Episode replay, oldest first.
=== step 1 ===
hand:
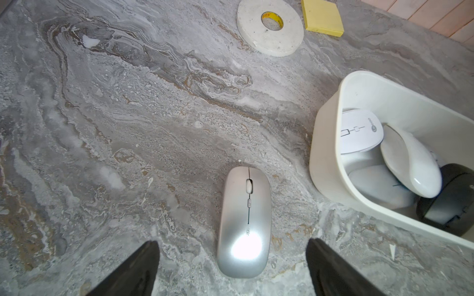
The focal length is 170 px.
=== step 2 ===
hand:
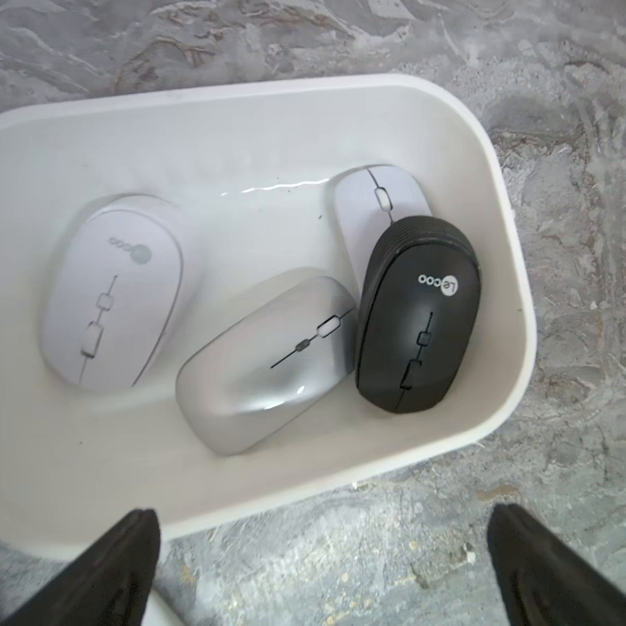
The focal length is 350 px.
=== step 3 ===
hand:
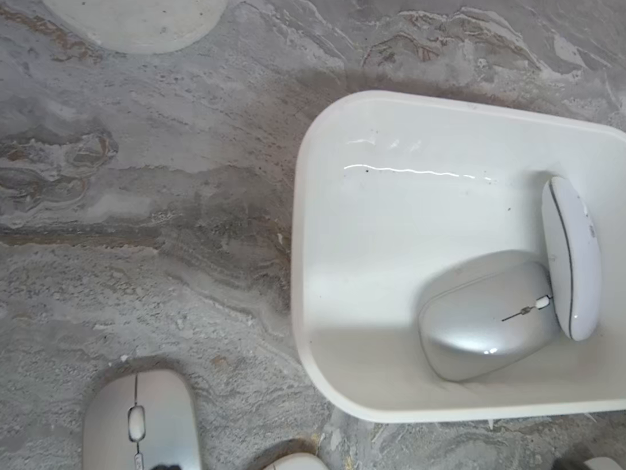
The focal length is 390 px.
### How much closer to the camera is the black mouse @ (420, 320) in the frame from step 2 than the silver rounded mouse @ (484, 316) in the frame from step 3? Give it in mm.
92 mm

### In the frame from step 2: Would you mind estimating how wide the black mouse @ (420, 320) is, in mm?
roughly 57 mm

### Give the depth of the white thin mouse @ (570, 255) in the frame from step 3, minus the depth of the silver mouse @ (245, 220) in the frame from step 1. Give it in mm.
100 mm

